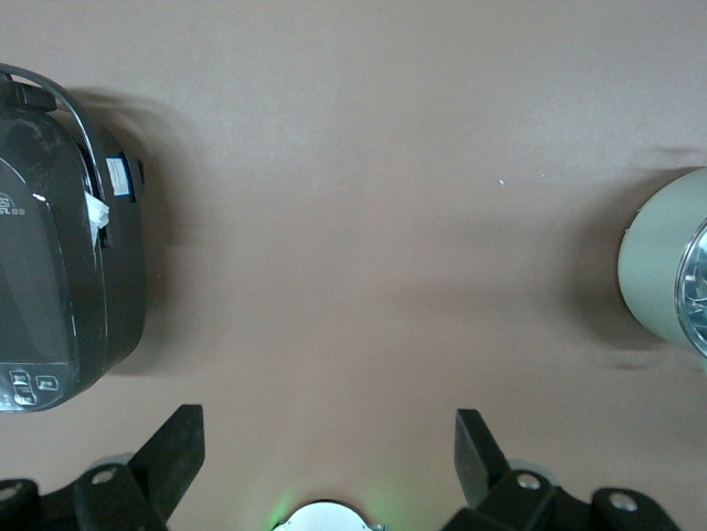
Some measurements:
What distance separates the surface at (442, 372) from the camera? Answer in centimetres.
It's roughly 65.6 cm from the lens.
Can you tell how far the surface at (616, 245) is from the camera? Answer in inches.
Somewhere near 23.8 in.
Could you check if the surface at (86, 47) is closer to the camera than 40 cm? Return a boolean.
false
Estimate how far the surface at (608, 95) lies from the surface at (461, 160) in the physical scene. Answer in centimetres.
I get 20.8 cm.
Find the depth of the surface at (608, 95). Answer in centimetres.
Roughly 56.0 cm.
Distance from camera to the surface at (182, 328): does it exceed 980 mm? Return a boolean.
false
